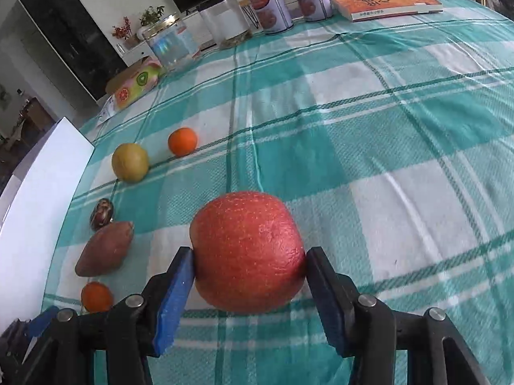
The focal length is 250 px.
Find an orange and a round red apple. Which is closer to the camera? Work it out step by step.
Orange: at (183, 141), depth ≈ 26.5 cm
Round red apple: at (248, 250), depth ≈ 10.3 cm
Compare the depths: 10.3 < 26.5
Answer: round red apple
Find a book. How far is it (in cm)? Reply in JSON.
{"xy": [402, 0], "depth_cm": 30.1}
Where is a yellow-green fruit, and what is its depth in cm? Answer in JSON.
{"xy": [129, 157], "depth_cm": 26.5}
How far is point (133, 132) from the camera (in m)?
0.395
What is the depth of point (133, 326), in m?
0.062
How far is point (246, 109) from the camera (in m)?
0.284
